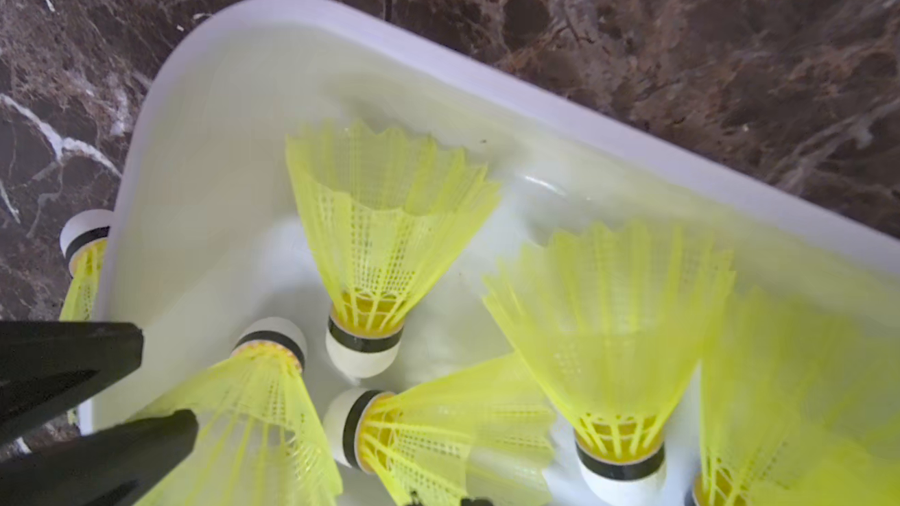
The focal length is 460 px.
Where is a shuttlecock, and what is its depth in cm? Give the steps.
Pixel: (418, 212)
Edges: (314, 258), (483, 222)
Apparent size = √((483 − 314)² + (258 − 222)²) = 173 px
Physical size ≈ 5.3 cm
Distance from the camera = focal length × physical size ÷ apparent size = 460 × 5.3 ÷ 173 = 14.1 cm
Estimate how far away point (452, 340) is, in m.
0.171
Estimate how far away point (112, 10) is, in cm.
19.8
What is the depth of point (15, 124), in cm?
22.2
